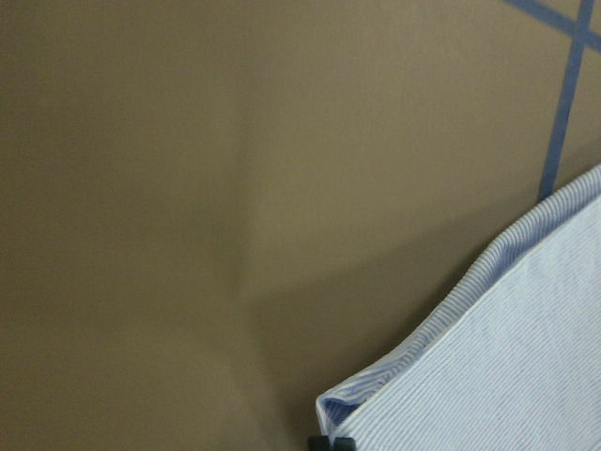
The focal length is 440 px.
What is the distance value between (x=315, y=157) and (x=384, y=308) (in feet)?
0.268

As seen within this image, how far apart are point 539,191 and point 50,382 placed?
0.877ft

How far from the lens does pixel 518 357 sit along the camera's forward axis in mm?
224

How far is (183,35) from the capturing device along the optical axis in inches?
7.47

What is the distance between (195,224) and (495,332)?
15.6 centimetres

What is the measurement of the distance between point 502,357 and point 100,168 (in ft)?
0.682

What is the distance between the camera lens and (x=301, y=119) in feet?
0.684

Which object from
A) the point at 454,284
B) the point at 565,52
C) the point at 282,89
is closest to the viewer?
the point at 282,89

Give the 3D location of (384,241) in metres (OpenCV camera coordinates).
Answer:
(0.042, 0.006, 0.220)

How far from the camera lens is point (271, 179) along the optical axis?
20.2 centimetres

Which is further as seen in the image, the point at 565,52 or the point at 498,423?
the point at 565,52

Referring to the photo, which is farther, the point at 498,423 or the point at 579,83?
the point at 579,83

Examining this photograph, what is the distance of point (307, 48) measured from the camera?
0.691ft

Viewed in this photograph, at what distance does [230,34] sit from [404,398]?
17.6 cm

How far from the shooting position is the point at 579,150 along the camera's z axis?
0.886 feet

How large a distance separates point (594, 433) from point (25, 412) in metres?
0.277

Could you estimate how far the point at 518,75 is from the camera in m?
0.258

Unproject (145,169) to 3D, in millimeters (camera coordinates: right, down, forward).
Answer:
(-65, -24, 183)

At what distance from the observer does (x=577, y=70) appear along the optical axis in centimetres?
27.5

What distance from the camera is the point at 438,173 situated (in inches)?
9.20

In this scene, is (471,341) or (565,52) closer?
(471,341)

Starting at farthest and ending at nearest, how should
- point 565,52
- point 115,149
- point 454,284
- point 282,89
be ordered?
point 565,52, point 454,284, point 282,89, point 115,149

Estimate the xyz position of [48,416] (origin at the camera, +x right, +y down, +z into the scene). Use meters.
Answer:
(-0.097, 0.073, 0.167)
